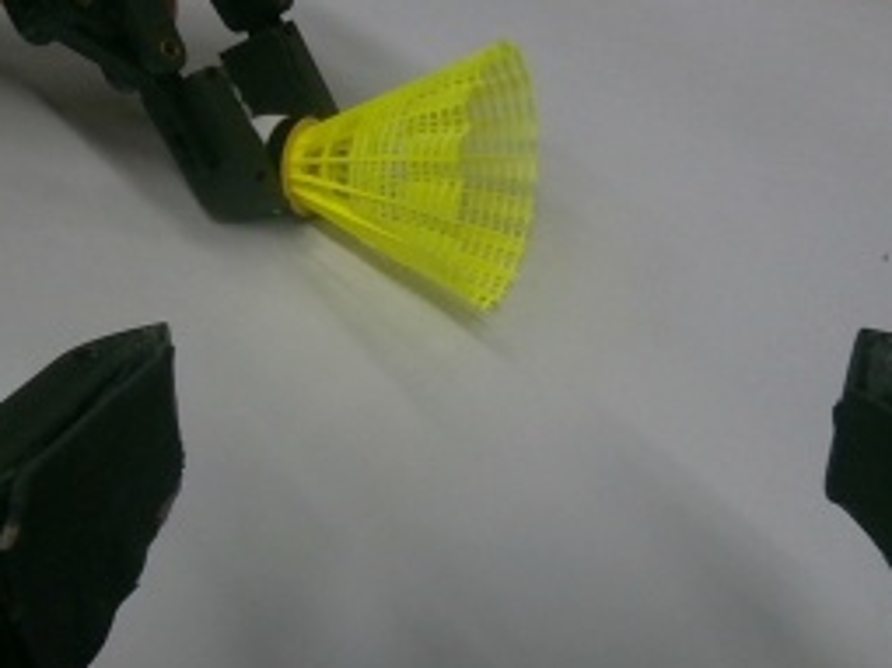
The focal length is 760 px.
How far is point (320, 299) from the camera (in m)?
0.197
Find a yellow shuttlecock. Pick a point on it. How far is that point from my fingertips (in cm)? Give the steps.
Where the fingertips would meet: pixel (485, 379), depth: about 11.2 cm
Yellow shuttlecock: pixel (414, 169), depth: about 18.2 cm
Ahead = object depth - fingertip depth = 18.2 - 11.2 = 7.0 cm
Right of the fingertips: about -1.1 cm
Down from the fingertips: about -4.5 cm
Straight-line distance = sqrt(ahead^2 + right^2 + down^2) = sqrt(7.0^2 + (-1.1)^2 + (-4.5)^2) = 8.4 cm
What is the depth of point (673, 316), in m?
0.204
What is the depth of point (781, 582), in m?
0.155
